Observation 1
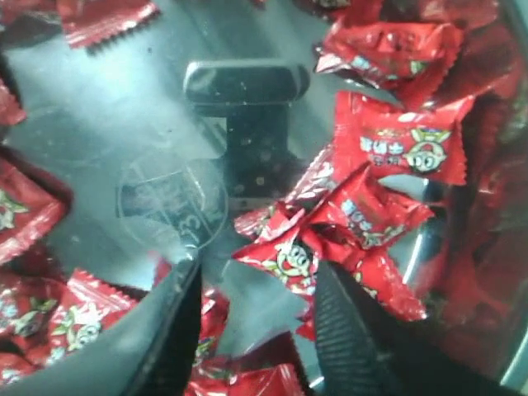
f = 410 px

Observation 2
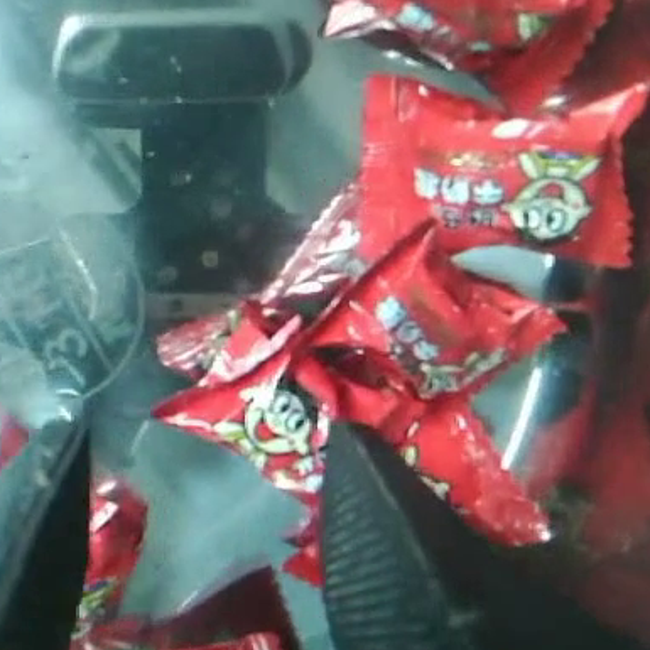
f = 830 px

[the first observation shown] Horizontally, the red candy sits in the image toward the right.
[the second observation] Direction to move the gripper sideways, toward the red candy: right.
